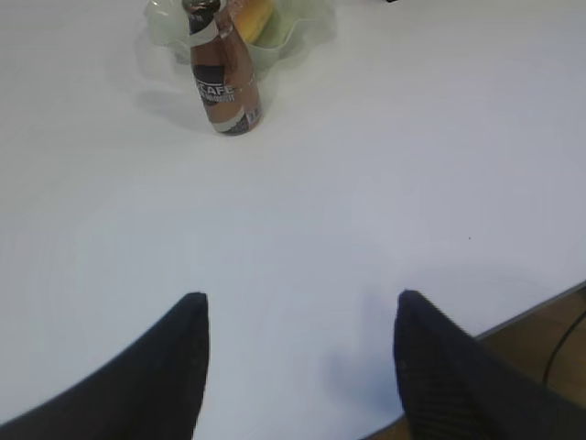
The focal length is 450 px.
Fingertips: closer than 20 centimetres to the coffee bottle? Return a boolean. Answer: false
